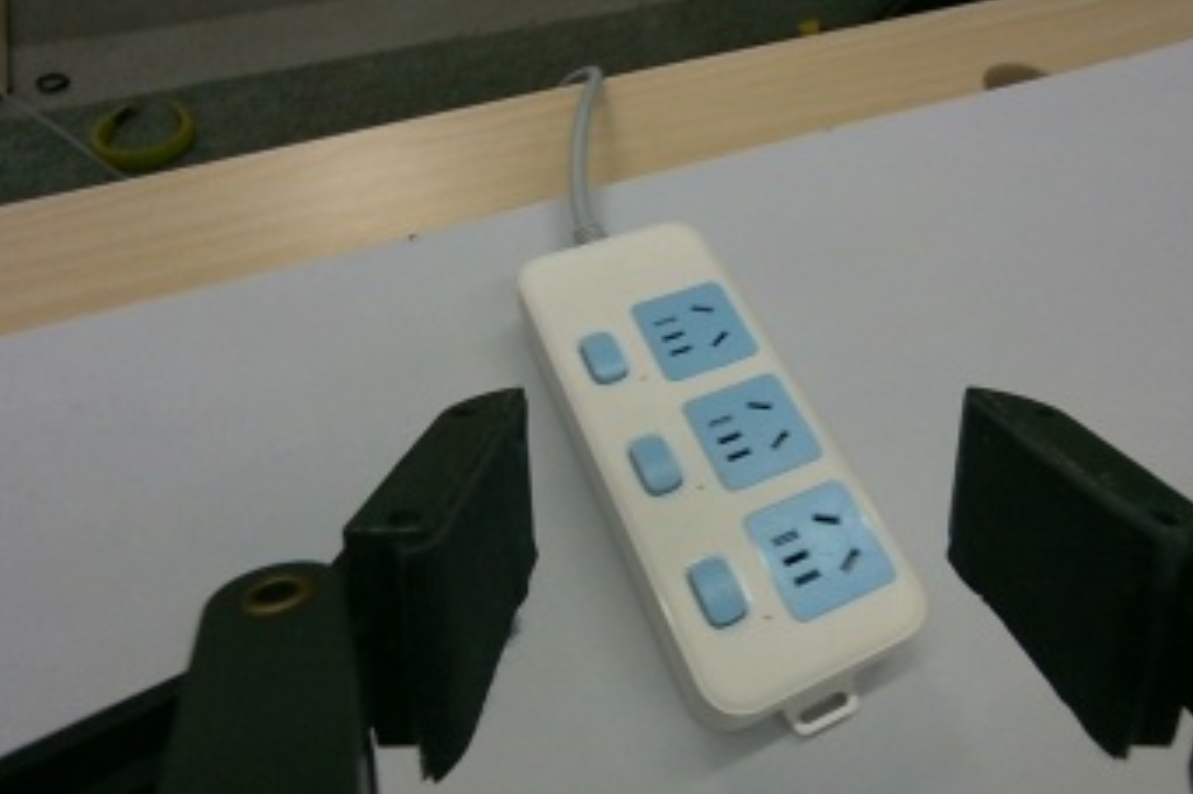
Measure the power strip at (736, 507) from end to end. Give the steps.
Real span ≈ 17.4 cm
Edge pixels: (604, 242), (841, 718)
Span in pixels = sqrt((841 - 604)^2 + (718 - 242)^2) = 532 px
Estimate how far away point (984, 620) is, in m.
0.241
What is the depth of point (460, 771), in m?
0.205
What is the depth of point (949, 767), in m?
0.216
